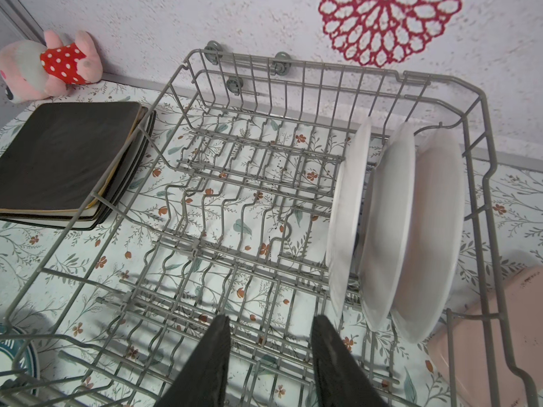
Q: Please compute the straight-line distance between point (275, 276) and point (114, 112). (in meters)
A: That's roughly 0.371 meters.
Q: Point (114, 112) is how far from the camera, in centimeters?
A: Somewhere near 38.5 centimeters.
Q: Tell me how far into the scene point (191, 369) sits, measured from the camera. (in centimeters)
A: I'd say 6.6 centimeters.
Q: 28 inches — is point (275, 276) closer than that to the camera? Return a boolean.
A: true
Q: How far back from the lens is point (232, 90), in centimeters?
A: 42.1 centimeters.
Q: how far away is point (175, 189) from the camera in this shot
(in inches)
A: Looks like 14.6 inches.
